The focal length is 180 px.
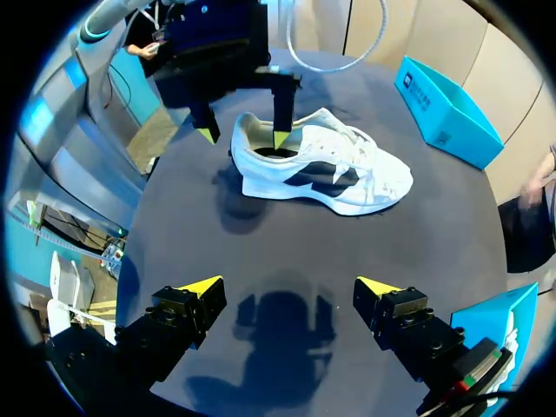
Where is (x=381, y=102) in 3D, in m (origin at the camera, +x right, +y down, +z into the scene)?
(0.270, -0.327, 0.417)

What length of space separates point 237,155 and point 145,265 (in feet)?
0.82

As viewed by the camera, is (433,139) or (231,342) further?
(433,139)

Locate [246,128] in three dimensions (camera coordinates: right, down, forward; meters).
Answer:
(-0.057, -0.111, 0.214)

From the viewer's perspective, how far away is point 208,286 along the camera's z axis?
92 millimetres

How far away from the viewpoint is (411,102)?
15.72 inches

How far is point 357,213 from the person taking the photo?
0.27 metres

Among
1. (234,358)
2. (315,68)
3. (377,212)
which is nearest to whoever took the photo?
(234,358)

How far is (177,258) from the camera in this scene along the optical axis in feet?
0.81

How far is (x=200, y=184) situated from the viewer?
300mm

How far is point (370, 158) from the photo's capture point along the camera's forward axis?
219mm

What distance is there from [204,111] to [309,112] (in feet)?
0.90

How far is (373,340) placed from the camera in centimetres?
20.1

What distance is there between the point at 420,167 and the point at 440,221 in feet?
0.43

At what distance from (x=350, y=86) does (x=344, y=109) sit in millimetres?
156

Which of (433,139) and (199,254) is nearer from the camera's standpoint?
(199,254)

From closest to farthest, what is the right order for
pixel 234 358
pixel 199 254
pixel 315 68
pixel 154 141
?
pixel 234 358
pixel 199 254
pixel 315 68
pixel 154 141

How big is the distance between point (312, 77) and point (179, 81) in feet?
1.79

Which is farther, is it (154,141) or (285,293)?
(154,141)

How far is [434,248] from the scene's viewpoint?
25.4 cm

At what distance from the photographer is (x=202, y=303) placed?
0.253 ft

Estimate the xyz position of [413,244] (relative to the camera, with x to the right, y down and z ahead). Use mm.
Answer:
(212, 53, 258)

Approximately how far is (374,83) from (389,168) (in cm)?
47.4
